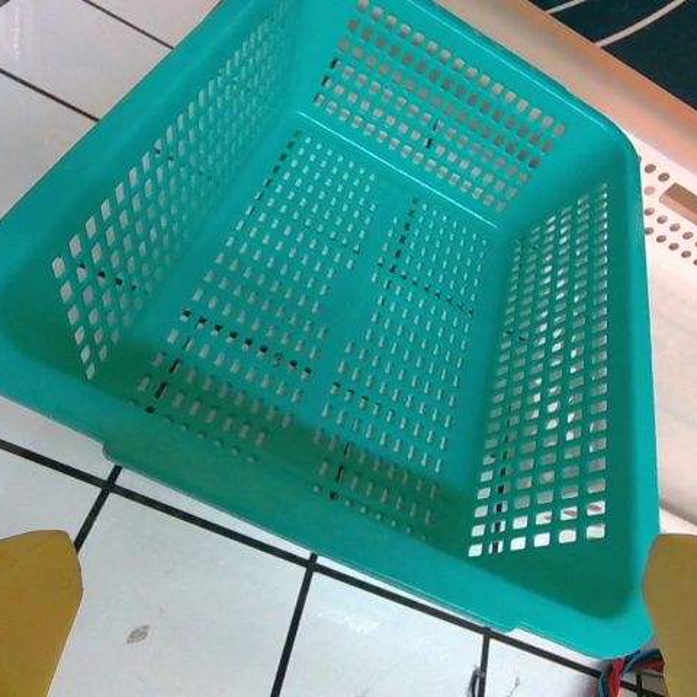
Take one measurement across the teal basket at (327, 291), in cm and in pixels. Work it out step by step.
Real span ≈ 26.3 cm
Opposite edges: (77, 143), (653, 403)
Span in the image = √((653 - 77)² + (403 - 143)²) = 632 px
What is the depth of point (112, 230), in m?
0.230
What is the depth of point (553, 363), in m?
0.324
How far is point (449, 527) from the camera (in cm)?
30.5
